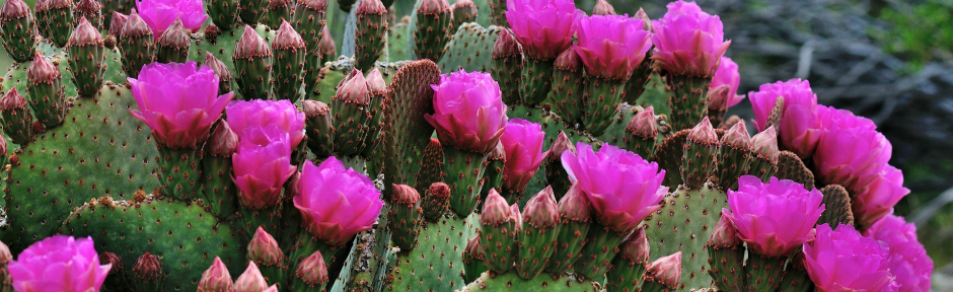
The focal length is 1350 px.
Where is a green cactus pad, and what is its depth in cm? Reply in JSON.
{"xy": [407, 121], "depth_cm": 86.7}
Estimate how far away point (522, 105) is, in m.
0.98
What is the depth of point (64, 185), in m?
0.83
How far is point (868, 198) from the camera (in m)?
1.02
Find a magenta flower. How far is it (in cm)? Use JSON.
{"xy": [177, 102], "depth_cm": 75.0}
